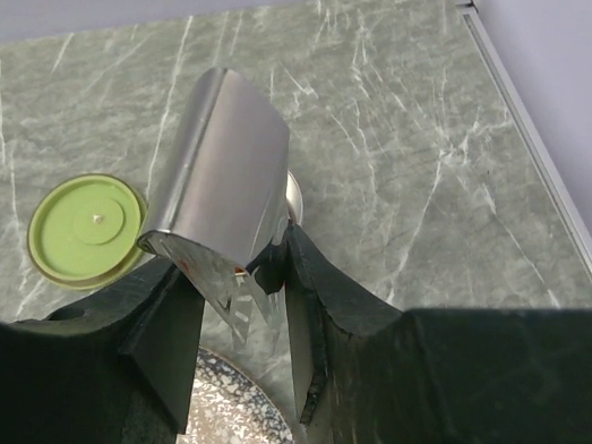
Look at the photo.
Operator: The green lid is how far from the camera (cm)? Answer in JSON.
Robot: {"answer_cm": 41.6}
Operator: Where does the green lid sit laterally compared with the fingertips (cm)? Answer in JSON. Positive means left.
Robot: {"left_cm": 16.0}
